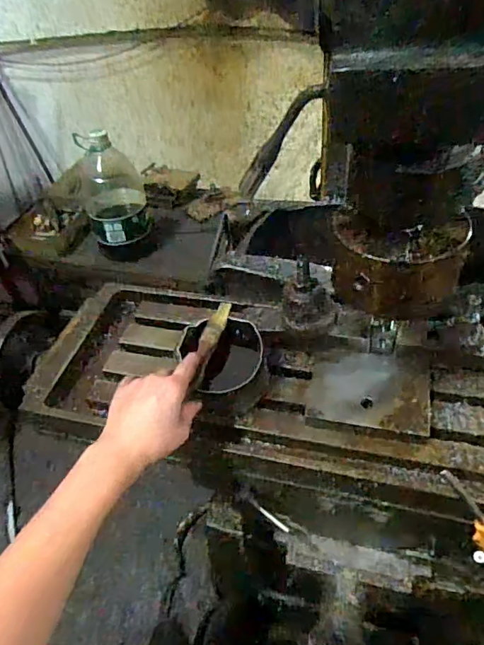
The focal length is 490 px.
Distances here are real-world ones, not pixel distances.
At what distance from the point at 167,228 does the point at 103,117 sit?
653 mm

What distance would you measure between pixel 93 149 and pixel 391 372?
3.638 feet

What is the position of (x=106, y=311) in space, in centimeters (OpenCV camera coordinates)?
(-19.8, -1.6, 71.8)

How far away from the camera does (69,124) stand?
1989mm

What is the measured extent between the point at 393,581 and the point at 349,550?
0.060 meters

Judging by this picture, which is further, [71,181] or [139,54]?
[71,181]

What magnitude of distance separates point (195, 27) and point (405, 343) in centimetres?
139.5

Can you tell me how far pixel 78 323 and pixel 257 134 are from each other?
128.7 cm

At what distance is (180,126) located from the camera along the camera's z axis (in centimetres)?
183.8

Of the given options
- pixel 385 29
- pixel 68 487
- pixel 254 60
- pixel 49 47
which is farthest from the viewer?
pixel 49 47

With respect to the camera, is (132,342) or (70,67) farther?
(70,67)

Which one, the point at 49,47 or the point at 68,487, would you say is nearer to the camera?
the point at 68,487

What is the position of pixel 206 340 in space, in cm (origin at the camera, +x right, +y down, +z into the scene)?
(-4.1, 2.1, 56.2)

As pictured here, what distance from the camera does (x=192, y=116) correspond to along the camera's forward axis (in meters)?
1.776

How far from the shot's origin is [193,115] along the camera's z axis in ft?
5.813

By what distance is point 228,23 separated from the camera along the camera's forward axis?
1.508 metres

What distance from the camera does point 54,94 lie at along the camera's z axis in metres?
1.935

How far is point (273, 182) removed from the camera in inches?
72.73

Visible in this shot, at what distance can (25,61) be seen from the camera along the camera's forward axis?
1.860 meters

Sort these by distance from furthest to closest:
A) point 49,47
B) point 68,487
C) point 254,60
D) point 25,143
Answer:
point 25,143
point 49,47
point 254,60
point 68,487

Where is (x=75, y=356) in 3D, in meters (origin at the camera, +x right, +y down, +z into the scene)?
(-0.228, 0.047, 0.670)

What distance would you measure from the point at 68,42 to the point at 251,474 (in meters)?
1.728

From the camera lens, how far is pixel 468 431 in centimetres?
52.1
